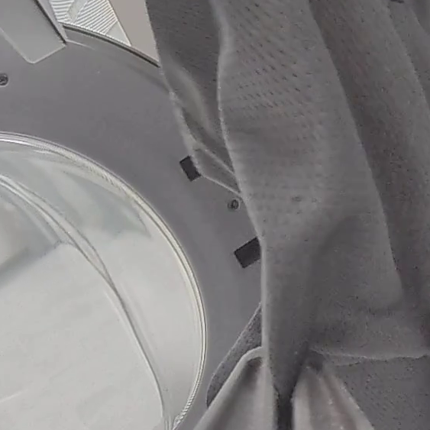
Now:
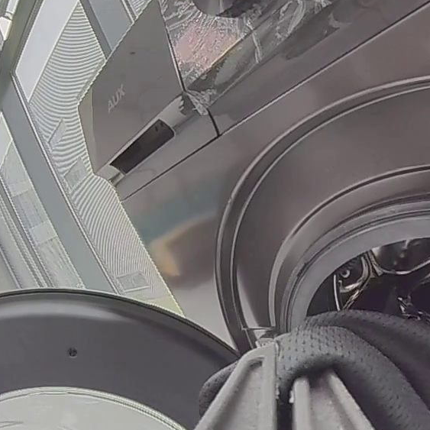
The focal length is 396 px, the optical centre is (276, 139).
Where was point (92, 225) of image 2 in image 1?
hidden
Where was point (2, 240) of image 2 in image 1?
out of view
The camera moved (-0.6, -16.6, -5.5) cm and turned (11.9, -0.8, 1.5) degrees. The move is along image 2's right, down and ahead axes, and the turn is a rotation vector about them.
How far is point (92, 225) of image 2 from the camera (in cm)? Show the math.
Match in image 1: hidden, so can't triangulate
Depth by eye ≈ 224.8 cm
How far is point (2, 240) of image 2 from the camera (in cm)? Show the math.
Match in image 1: out of view, so can't triangulate
Depth by eye ≈ 299.5 cm
